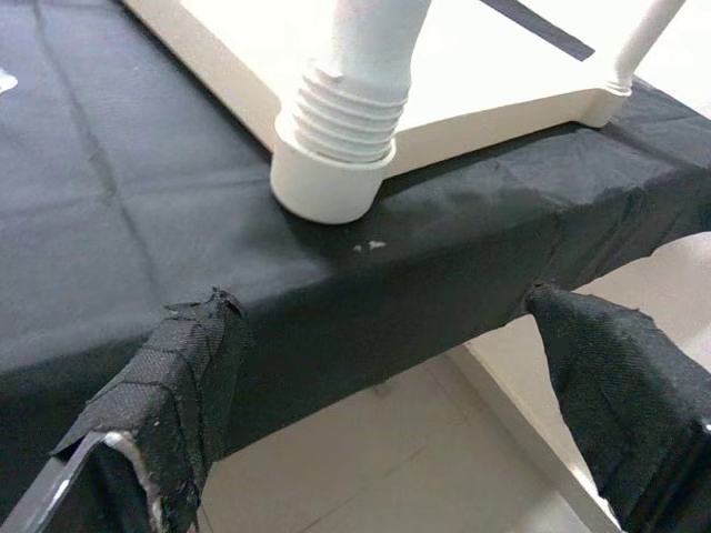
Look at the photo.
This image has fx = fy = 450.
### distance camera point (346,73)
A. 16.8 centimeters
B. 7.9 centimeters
A

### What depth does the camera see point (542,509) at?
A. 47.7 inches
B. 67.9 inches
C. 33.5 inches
C

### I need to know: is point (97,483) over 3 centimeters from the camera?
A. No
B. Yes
B

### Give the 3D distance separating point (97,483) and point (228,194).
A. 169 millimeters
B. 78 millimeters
A

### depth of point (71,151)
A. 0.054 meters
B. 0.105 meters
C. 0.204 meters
C

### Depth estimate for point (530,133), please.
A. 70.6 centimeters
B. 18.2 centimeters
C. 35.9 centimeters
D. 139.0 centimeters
C

